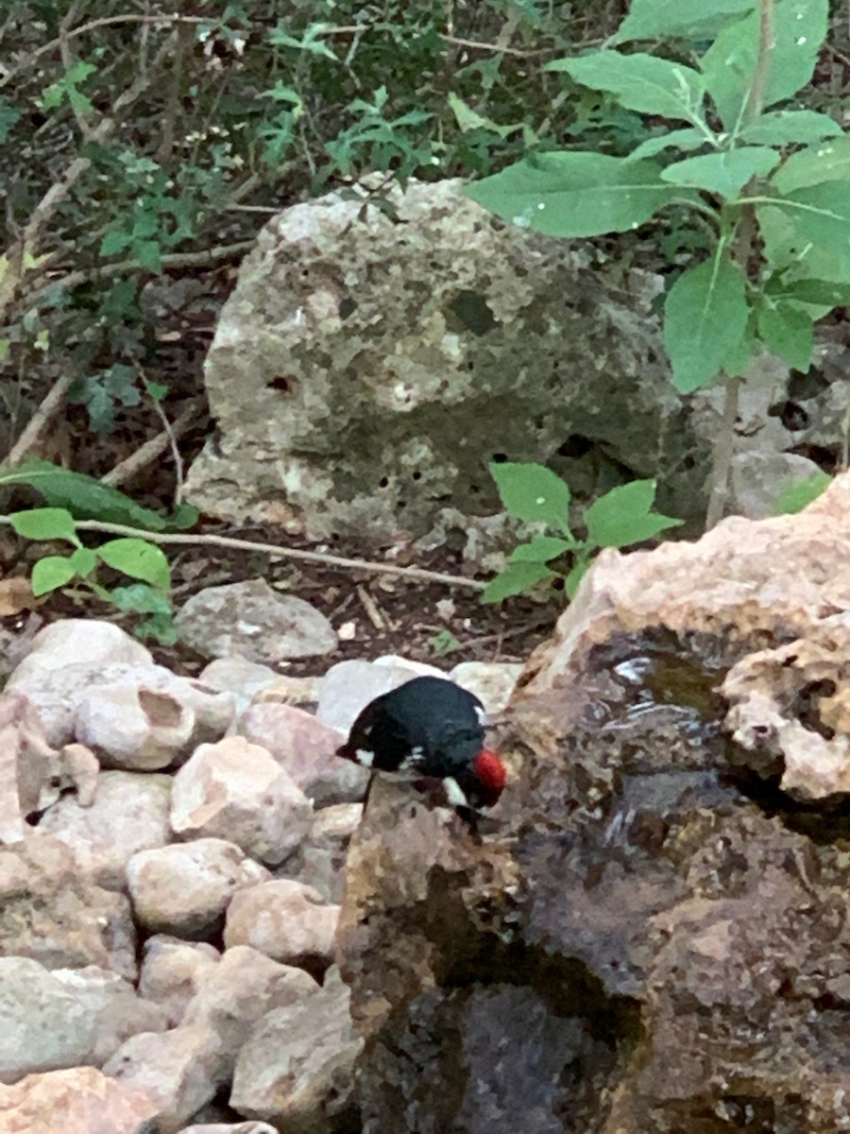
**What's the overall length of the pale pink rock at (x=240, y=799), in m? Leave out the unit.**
0.13

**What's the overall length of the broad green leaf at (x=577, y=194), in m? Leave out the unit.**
0.20

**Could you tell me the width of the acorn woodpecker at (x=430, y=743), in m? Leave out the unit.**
0.08

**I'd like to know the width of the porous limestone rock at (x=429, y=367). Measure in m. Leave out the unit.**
0.54

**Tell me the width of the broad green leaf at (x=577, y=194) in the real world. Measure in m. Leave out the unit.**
0.08

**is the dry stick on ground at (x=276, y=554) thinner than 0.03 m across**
Yes

